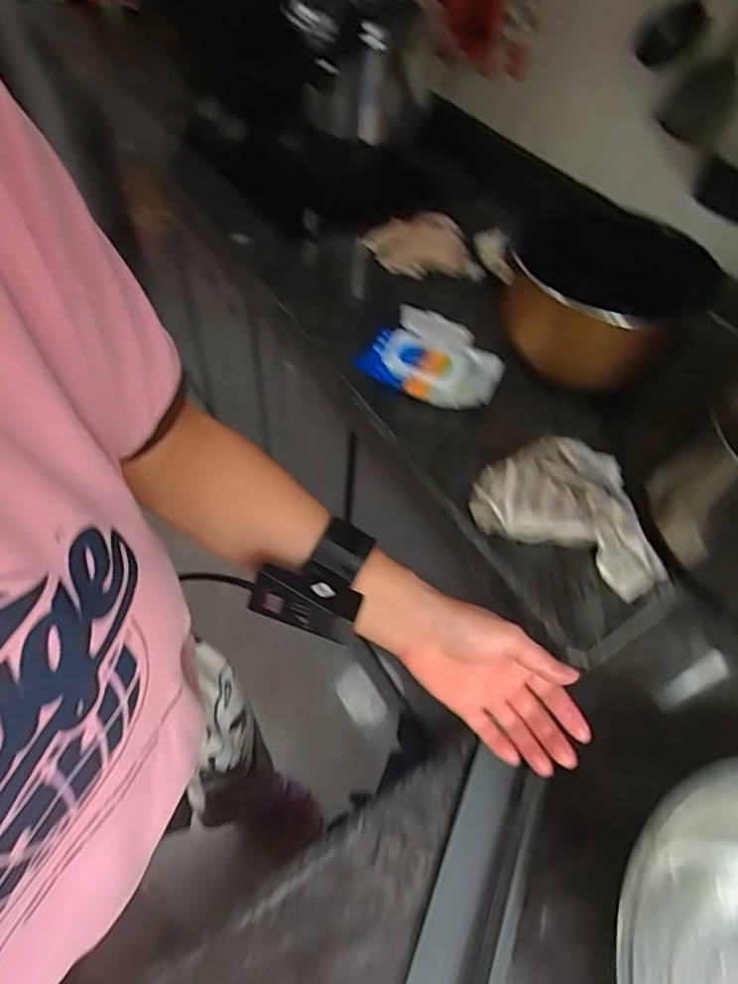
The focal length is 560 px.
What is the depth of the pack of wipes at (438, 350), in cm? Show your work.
Endpoints: (377, 334), (494, 392)
True span ≈ 16.4 cm
Span in the image = √((494 - 377)² + (392 - 334)²) = 131 px
Distance from the camera = focal length × true span / span in the image = 560 × 16.4 / 131 = 70.1 cm
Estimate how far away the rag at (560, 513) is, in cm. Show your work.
Endpoints: (473, 482), (668, 578)
True span ≈ 23.9 cm
Span in the image = √((668 - 473)² + (578 - 482)²) = 217 px
Distance from the camera = focal length × true span / span in the image = 560 × 23.9 / 217 = 61.7 cm
